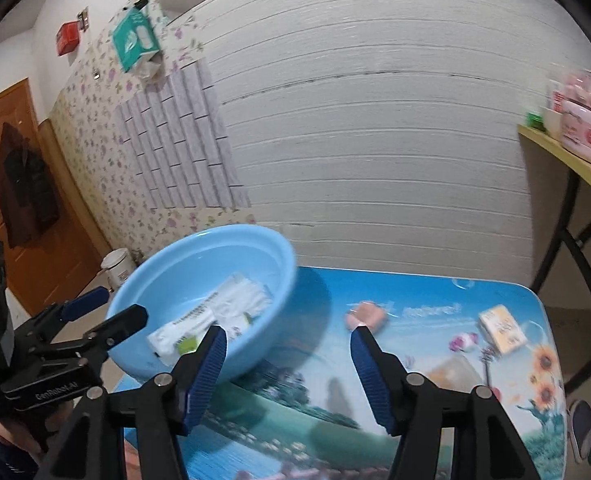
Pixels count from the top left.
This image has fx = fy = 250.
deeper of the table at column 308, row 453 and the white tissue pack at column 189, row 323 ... the white tissue pack
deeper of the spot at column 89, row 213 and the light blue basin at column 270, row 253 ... the spot at column 89, row 213
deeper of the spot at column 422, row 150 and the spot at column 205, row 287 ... the spot at column 422, row 150
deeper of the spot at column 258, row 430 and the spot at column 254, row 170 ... the spot at column 254, row 170
